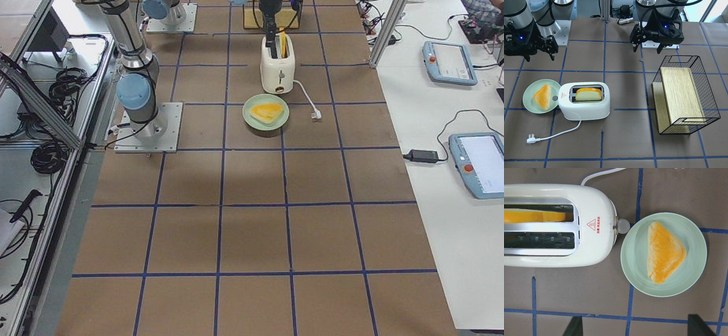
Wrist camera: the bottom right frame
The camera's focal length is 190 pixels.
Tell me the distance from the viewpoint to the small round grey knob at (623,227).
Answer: 0.308 m
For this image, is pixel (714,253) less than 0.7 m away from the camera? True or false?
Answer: true
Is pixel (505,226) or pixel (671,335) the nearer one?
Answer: pixel (505,226)
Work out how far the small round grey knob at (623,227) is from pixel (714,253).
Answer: 0.268 m
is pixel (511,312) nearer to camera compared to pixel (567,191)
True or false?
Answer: false
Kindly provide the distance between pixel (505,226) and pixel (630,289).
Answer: 0.303 m
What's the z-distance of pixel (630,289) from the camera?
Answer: 0.467 m
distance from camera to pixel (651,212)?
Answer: 0.433 m
